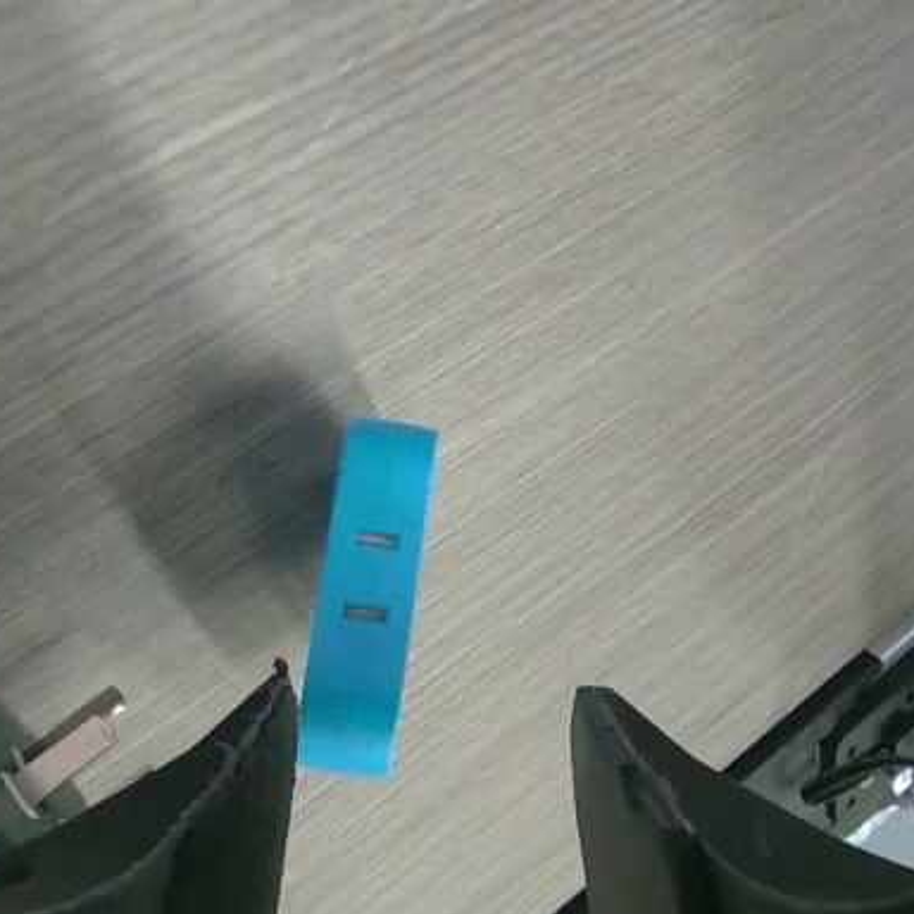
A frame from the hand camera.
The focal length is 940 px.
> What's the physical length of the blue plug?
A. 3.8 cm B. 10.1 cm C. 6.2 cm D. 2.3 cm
C
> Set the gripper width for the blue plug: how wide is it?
1.7 cm.
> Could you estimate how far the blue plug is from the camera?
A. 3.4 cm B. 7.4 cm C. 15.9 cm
C
